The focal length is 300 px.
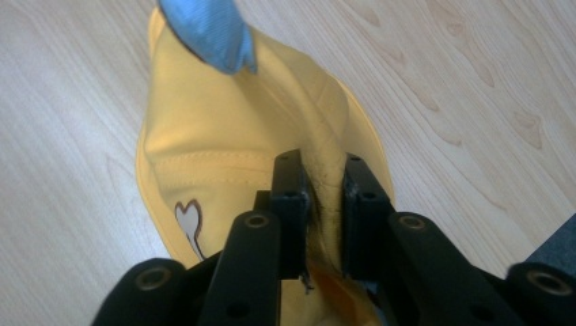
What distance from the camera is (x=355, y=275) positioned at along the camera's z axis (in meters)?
0.081

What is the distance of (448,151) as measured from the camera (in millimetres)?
237

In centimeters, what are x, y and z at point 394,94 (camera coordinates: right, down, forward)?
(8.5, -5.4, 23.4)

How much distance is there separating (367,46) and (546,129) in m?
0.174

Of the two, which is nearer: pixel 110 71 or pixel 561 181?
pixel 110 71

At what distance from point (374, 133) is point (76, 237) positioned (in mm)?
217

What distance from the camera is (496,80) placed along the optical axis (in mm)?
250

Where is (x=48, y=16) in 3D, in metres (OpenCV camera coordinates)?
(-0.161, -0.098, 0.197)

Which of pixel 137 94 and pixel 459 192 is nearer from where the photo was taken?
pixel 137 94

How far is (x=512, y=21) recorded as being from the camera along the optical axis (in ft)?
0.848

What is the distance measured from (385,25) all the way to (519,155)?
0.158m

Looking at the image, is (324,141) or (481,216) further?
(481,216)

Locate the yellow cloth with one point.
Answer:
[224,151]

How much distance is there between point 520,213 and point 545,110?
3.71 inches

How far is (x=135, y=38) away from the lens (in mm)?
205

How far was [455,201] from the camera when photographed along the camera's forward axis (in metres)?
0.234

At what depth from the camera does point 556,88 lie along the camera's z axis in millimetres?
259

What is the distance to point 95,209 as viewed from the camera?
0.627 ft
